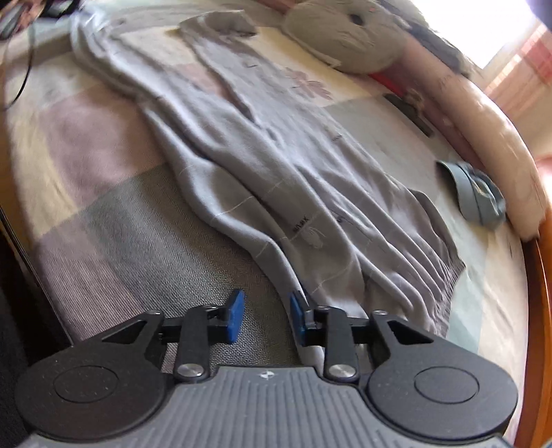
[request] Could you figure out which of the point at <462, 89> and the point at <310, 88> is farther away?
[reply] the point at <462, 89>
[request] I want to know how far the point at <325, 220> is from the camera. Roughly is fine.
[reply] 8 inches
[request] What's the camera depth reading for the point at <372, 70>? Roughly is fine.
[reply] 20 inches
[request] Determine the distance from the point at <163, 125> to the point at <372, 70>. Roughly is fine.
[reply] 22 inches
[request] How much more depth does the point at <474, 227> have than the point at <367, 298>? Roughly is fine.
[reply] 7 inches
